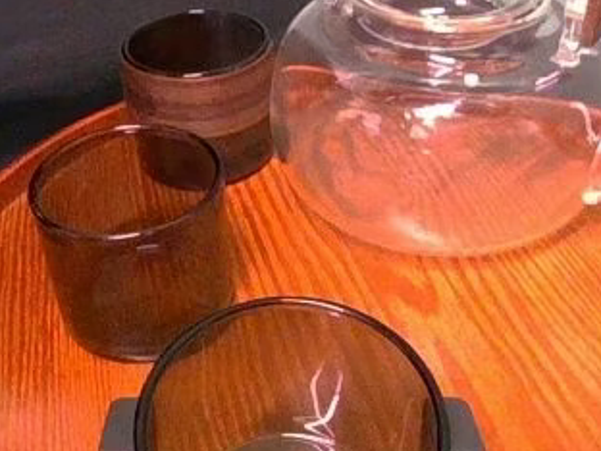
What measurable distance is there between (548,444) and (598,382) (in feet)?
0.11

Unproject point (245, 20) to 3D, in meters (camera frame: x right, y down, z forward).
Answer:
(-0.027, -0.098, 0.359)

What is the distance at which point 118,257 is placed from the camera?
0.24 m

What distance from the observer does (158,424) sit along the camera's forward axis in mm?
176

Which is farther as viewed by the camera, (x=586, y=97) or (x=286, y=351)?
(x=586, y=97)

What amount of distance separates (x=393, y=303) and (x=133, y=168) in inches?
4.48

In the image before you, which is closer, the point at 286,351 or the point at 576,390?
the point at 286,351

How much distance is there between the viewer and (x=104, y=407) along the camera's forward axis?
0.26 m

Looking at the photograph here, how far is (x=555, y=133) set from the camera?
0.28m

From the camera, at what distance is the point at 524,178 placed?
0.28 meters

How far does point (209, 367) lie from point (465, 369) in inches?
4.42

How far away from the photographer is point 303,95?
302mm

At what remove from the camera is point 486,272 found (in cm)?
30.4

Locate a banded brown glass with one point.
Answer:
(197, 78)

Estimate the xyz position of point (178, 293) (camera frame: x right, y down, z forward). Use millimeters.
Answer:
(-42, 23, 260)

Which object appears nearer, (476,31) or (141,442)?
(141,442)

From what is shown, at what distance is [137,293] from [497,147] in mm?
139

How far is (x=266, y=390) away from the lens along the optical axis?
0.20m
